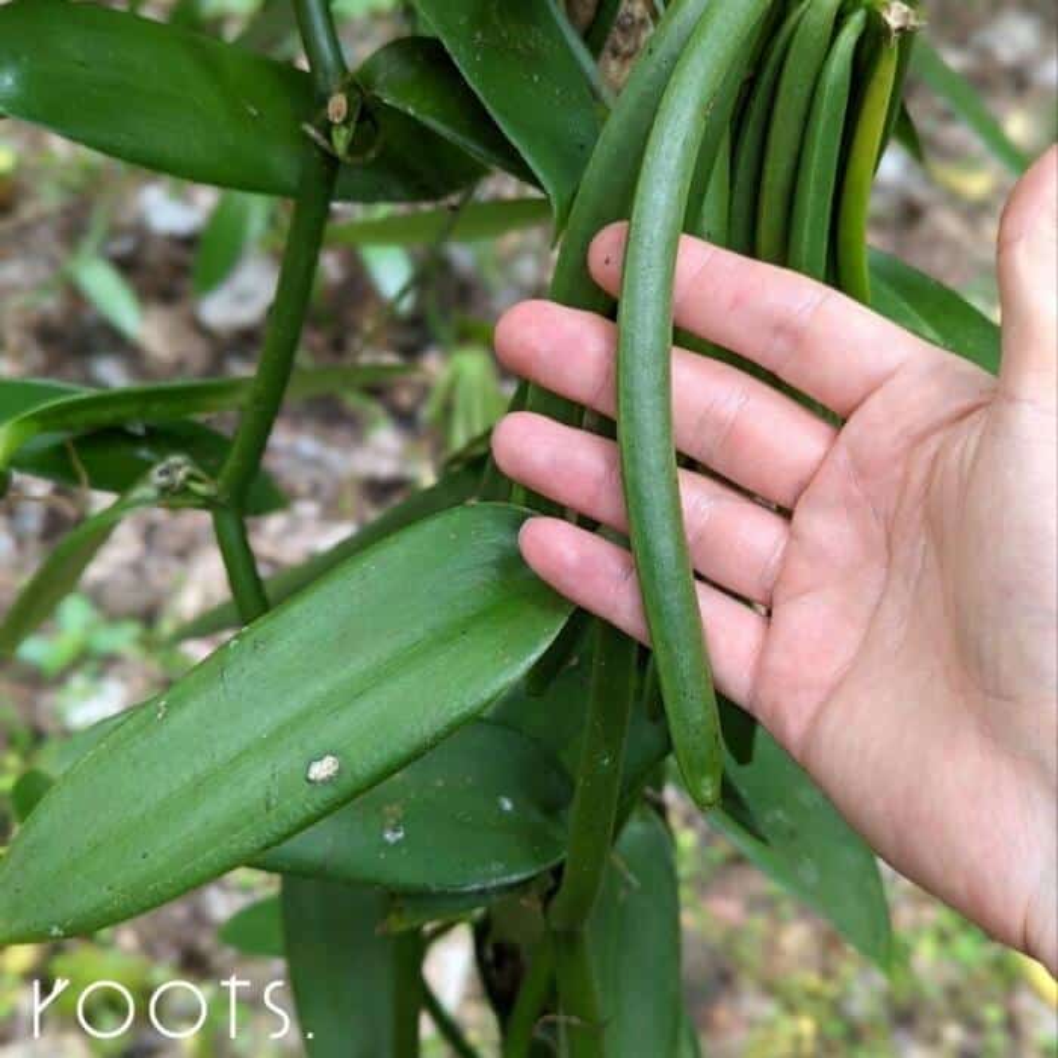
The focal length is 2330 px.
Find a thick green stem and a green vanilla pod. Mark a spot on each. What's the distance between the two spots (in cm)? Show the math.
Thick green stem: at (272, 377), depth ~ 54.6 cm
Green vanilla pod: at (865, 163), depth ~ 49.7 cm
Gap in the image plane ~ 13.9 cm
Depth gap = 54.6 - 49.7 = 4.9 cm
Distance = sqrt(gap in the image plane**2 + depth gap**2) = sqrt(13.9**2 + 4.9**2) = 14.7 cm
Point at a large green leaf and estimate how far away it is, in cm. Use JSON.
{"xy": [414, 818], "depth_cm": 53.4}
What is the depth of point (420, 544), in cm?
48.6
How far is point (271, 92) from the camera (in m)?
0.534
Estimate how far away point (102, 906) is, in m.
0.437
